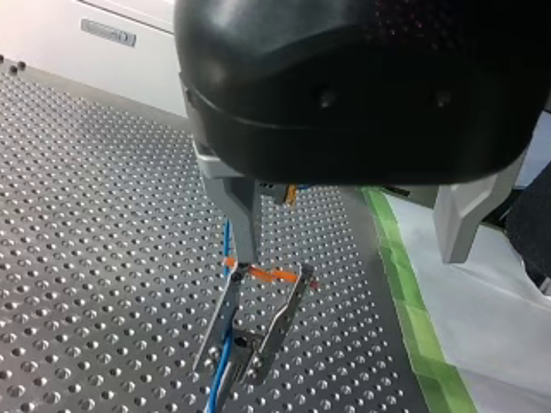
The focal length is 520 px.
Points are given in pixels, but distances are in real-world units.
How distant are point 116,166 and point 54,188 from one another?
95 mm

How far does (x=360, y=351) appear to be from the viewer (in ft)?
1.487

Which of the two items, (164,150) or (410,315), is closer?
(410,315)

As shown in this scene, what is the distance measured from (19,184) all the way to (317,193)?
37.5cm

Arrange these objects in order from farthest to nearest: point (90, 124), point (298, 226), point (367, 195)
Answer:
point (367, 195) > point (90, 124) > point (298, 226)

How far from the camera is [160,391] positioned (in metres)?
0.350

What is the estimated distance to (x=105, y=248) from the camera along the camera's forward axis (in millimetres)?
472

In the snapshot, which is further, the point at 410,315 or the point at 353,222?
the point at 353,222

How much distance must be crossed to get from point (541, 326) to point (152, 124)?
1.960ft

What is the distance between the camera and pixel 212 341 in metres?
0.223

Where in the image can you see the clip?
(255, 332)

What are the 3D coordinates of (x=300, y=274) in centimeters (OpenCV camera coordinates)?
(1.0, 2.8, 21.0)

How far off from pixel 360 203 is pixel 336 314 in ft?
0.980

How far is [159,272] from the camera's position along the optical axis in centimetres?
46.1

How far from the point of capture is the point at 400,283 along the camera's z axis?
1.940 feet

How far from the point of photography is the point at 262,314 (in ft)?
1.504

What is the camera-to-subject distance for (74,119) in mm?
684

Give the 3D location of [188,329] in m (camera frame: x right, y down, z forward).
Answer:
(-0.068, 0.097, 0.413)
